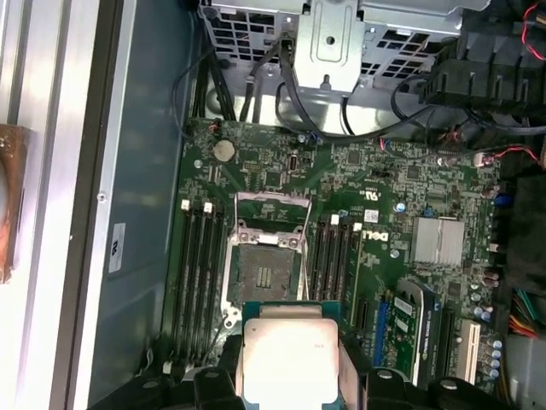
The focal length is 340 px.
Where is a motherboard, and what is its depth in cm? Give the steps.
Position in the image: (372, 226)
Edge pixels: (173, 238), (489, 268)
Size in pixels = √((489 − 173)² + (268 − 238)²) = 317 px
Real size ≈ 30.3 cm
Depth = focal length × real size / size in pixels = 340 × 30.3 / 317 = 32.5 cm
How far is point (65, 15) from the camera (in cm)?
34.0
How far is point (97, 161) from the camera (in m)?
0.169
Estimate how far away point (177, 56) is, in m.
0.276
